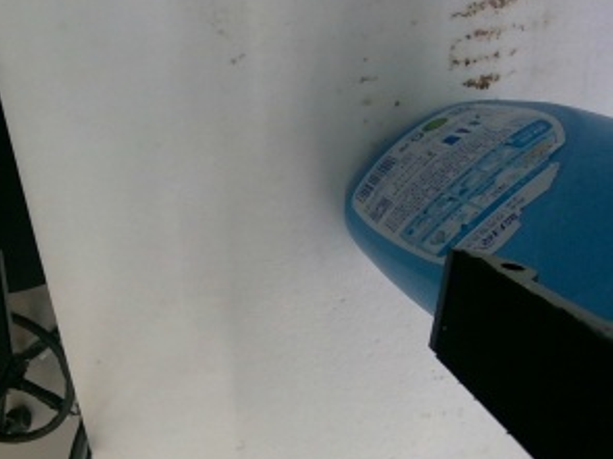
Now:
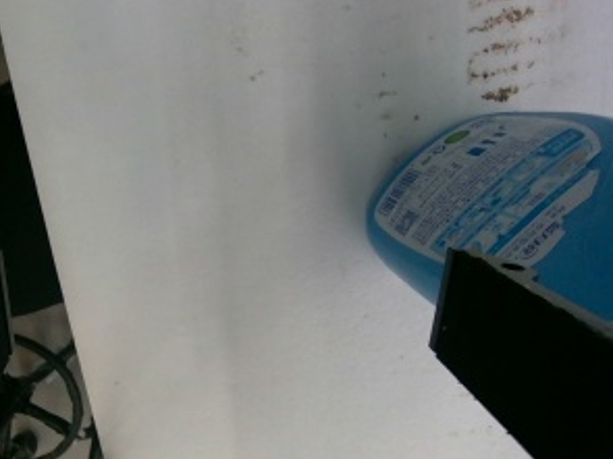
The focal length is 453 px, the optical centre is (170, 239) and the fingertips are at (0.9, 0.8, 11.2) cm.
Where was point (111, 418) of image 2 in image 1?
[95, 397]
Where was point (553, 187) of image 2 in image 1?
[516, 179]
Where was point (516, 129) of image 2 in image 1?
[490, 118]
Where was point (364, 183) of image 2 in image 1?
[344, 169]
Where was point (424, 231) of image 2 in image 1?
[396, 219]
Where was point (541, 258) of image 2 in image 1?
[498, 248]
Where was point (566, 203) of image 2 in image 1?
[526, 195]
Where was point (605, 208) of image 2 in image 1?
[560, 201]
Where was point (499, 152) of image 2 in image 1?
[472, 142]
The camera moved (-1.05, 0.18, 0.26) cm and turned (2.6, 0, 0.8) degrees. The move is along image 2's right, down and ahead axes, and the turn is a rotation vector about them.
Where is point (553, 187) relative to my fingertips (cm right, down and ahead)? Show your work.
In image 1: (516, 179)
Lens distortion: small
Without the rotation = (516, 179) rotated by (-2.6, 0, -0.8) degrees = (513, 195)
Shift in x = 513 − 553 = -40 px
Pixels from centre = 513 − 170 = 343 px
Depth = (focal length × move right − pixels from centre × move ahead) / shift = (453 × (-1.05) − 343 × 0.26) / (-40) = (-475.65 − 89.18) / (-40) = -564.83 / (-40) = 14.1 cm
Right of the camera ≈ 12.1 cm
Down from the camera ≈ -1.6 cm
From the fingertips = (right, down, depth) − fingertips = (12.1, -1.6, 14.1) − (0.9, 0.8, 11.2) = (11.2, -2.4, 2.9) cm
Between the fingers? no
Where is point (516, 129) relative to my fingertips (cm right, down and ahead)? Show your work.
In image 1: (490, 118)
Lens distortion: small
Without the rotation = (490, 118) rotated by (-2.6, 0, -0.8) degrees = (485, 135)
Shift in x = 485 − 516 = -31 px
Pixels from centre = 485 − 170 = 315 px
Depth = (focal length × move right − pixels from centre × move ahead) / shift = (453 × (-1.05) − 315 × 0.26) / (-31) = (-475.65 − 81.9) / (-31) = -557.55 / (-31) = 18.0 cm
Right of the camera ≈ 13.9 cm
Down from the camera ≈ -4.4 cm
From the fingertips = (right, down, depth) − fingertips = (13.9, -4.4, 18.0) − (0.9, 0.8, 11.2) = (13.0, -5.2, 6.8) cm
Between the fingers? no
